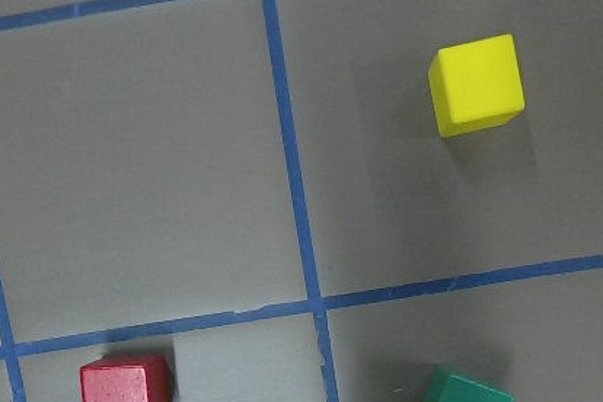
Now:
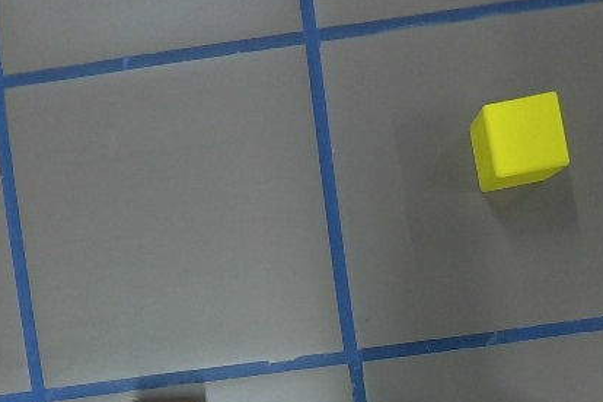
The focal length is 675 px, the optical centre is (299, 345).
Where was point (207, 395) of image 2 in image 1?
[175, 346]
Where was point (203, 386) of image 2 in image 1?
[170, 337]
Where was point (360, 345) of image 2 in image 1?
[324, 294]
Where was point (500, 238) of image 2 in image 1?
[460, 183]
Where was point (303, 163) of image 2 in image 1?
[263, 111]
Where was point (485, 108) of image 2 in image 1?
[441, 52]
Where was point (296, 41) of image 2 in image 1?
out of view
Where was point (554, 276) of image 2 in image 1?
[513, 220]
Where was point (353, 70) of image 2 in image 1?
[310, 14]
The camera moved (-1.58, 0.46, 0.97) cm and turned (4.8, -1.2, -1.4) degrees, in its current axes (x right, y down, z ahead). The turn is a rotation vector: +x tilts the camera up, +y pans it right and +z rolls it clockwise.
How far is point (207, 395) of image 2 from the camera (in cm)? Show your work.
In image 1: (175, 346)
Lens distortion: small
With the camera's turn undone = (175, 346) rotated by (-4.8, 1.2, 1.4) degrees = (188, 400)
Parallax in x = 188 - 207 = -19 px
Pixels from centre = 188 - 299 = -111 px
Depth = (focal length · move right - pixels from centre · move ahead) / parallax = (675 · (-1.58) - (-111) · 0.97) / (-19) = (-1066.5 - (-107.67)) / (-19) = -958.83 / (-19) = 50.5 cm
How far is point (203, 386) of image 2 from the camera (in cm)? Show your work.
In image 1: (170, 337)
Lens distortion: small
With the camera's turn undone = (170, 337) rotated by (-4.8, 1.2, 1.4) degrees = (184, 391)
Parallax in x = 184 - 203 = -19 px
Pixels from centre = 184 - 299 = -115 px
Depth = (focal length · move right - pixels from centre · move ahead) / parallax = (675 · (-1.58) - (-115) · 0.97) / (-19) = (-1066.5 - (-111.55)) / (-19) = -954.95 / (-19) = 50.3 cm
